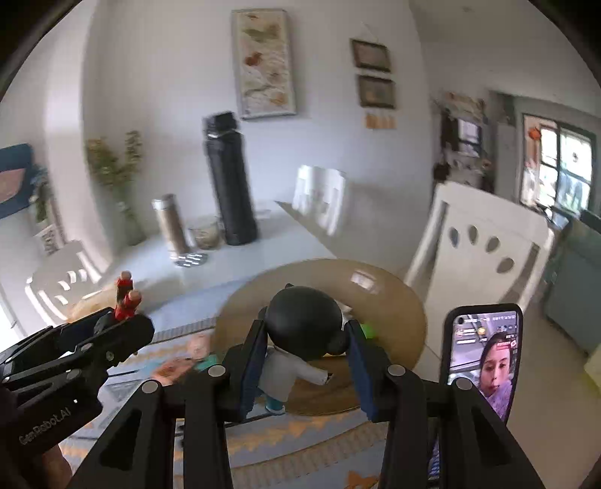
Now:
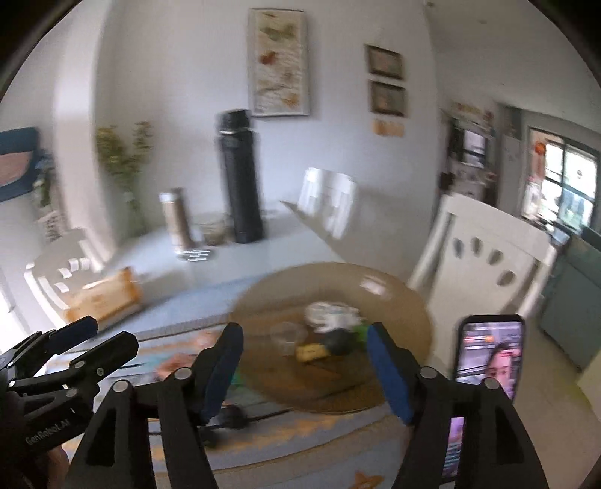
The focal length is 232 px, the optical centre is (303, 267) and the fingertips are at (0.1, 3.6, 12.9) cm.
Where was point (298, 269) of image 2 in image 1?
[288, 267]
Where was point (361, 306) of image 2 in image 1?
[353, 303]
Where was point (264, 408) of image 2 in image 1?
[254, 410]
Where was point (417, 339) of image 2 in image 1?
[410, 333]
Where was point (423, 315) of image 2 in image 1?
[418, 308]
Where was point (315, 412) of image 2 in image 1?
[305, 413]
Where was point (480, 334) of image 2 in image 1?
[472, 327]
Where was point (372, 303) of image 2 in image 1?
[364, 298]
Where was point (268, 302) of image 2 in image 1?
[260, 302]
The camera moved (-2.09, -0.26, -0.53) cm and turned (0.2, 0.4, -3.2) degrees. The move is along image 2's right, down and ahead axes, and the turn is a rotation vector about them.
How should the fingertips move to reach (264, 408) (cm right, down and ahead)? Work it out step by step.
Same point in image 1: (254, 410)
Lens distortion: too large to triangulate
Estimated depth ≈ 24.5 cm
Right of the camera ≈ -4.7 cm
Down from the camera ≈ 17.3 cm
From the fingertips = (right, down, depth) - fingertips = (-4.7, 17.3, 24.5) - (0.1, 3.6, 12.9) = (-4.8, 13.7, 11.6) cm
Would the fingertips close on that exact spot? no
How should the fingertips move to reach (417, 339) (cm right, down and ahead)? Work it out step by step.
Same point in image 1: (410, 333)
Lens distortion: too large to triangulate
Estimated depth ≈ 26.1 cm
Right of the camera ≈ 14.6 cm
Down from the camera ≈ 9.2 cm
From the fingertips = (right, down, depth) - fingertips = (14.6, 9.2, 26.1) - (0.1, 3.6, 12.9) = (14.5, 5.6, 13.2) cm
Would the fingertips close on that exact spot? no
